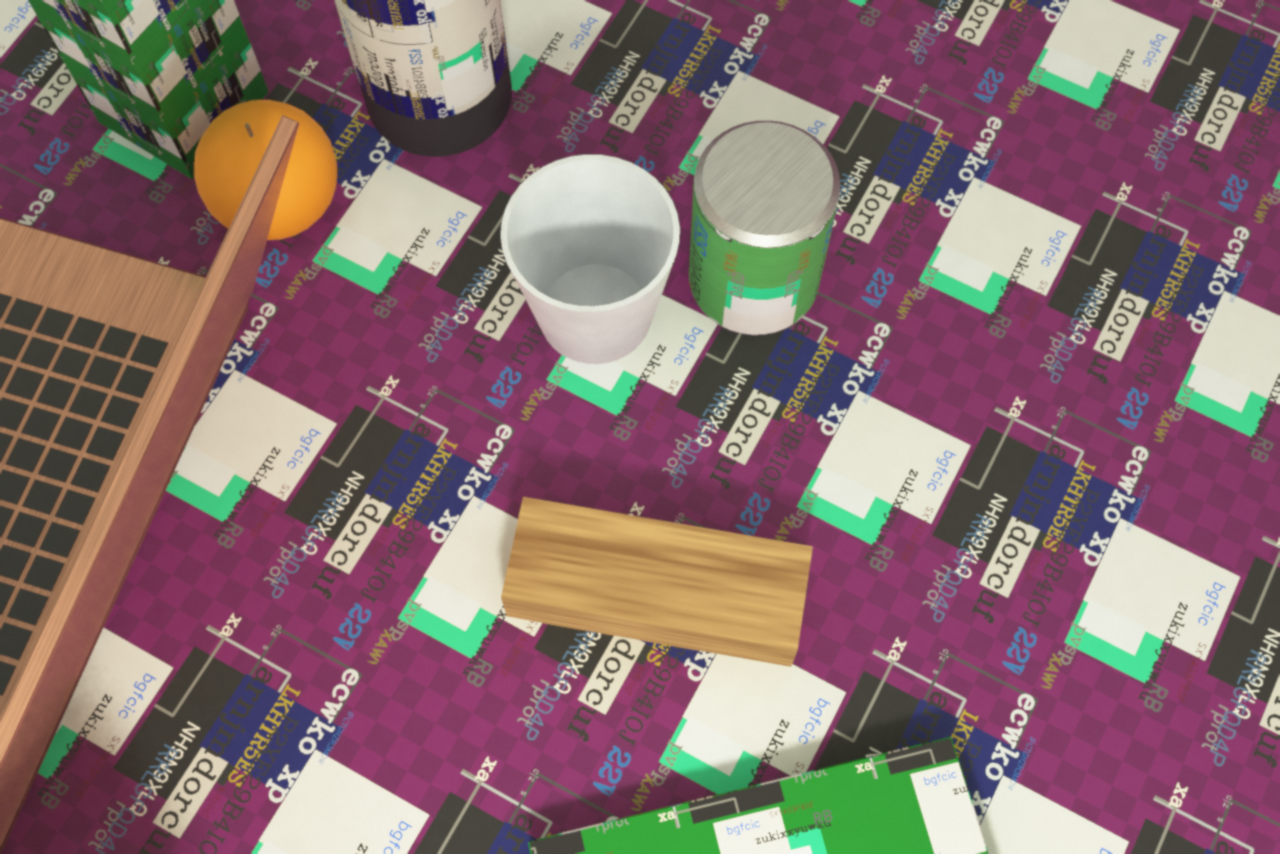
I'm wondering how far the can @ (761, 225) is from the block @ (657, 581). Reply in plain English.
A straight line from the block @ (657, 581) to the can @ (761, 225) would be 7.3 inches long.
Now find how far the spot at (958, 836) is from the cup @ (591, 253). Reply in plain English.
The vector from the cup @ (591, 253) to the spot at (958, 836) has a length of 14.5 inches.
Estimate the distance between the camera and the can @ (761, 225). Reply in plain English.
From where the picture was taken, the can @ (761, 225) is about 30.7 inches away.
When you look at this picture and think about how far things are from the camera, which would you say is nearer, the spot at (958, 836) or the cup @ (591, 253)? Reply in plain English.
From the camera's viewpoint, the closer of the spot at (958, 836) and the cup @ (591, 253) is the spot at (958, 836).
